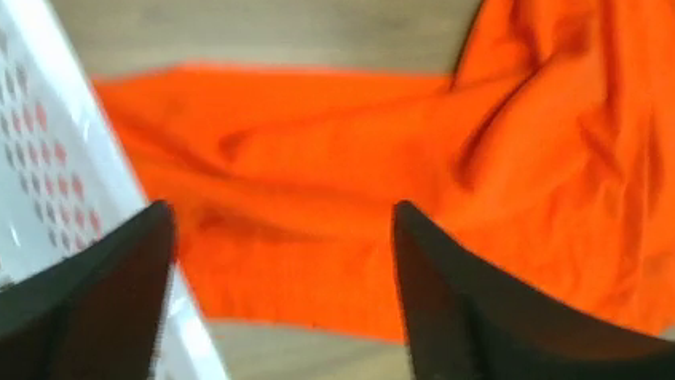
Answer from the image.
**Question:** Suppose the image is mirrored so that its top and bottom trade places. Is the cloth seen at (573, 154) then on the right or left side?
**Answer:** Right

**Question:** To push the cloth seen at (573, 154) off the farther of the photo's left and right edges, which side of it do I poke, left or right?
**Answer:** Right

